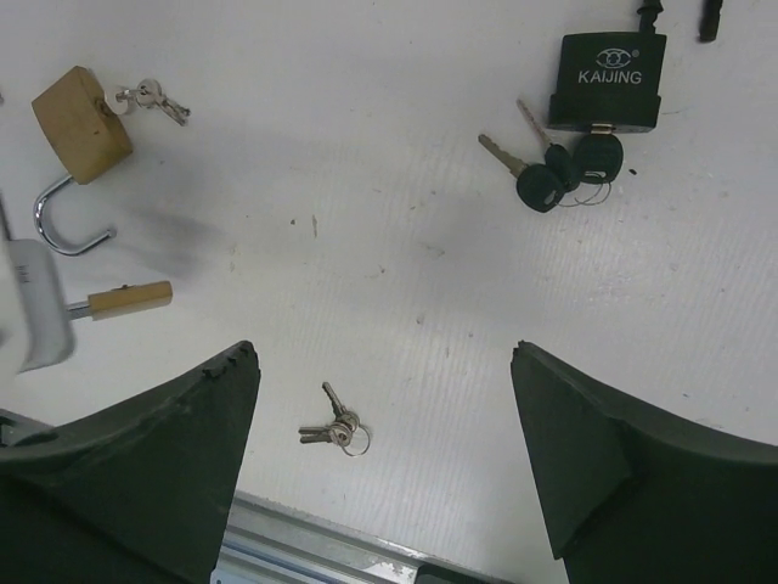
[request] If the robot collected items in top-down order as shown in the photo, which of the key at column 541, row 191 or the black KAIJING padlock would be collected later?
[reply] The key
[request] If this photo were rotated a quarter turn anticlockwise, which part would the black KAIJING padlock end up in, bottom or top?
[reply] Top
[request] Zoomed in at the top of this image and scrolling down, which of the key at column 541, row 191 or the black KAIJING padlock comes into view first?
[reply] The black KAIJING padlock
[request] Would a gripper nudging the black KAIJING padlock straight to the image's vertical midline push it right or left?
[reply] Left
